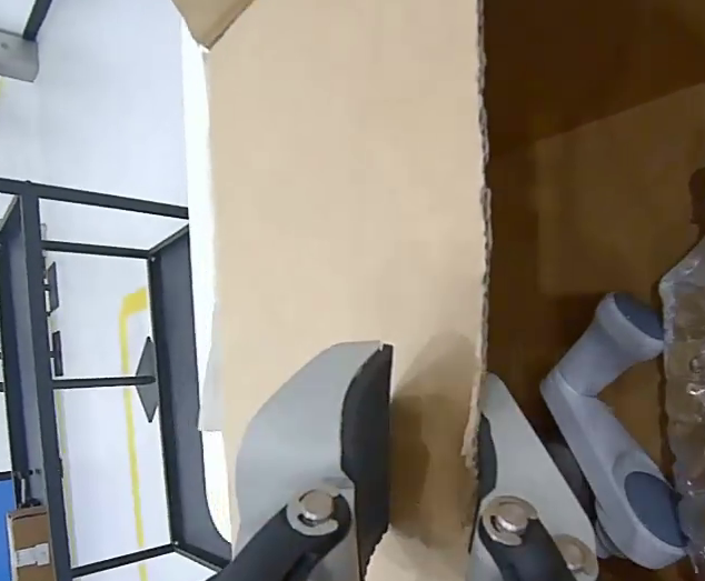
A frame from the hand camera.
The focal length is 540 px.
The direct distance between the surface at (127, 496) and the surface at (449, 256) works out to 2.824 m.
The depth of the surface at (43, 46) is 3.807 m.
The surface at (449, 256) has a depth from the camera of 0.126 m.
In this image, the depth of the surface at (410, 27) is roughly 0.141 m.
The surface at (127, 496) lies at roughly 2.512 m from the camera.
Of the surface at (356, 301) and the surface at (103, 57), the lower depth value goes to the surface at (356, 301).
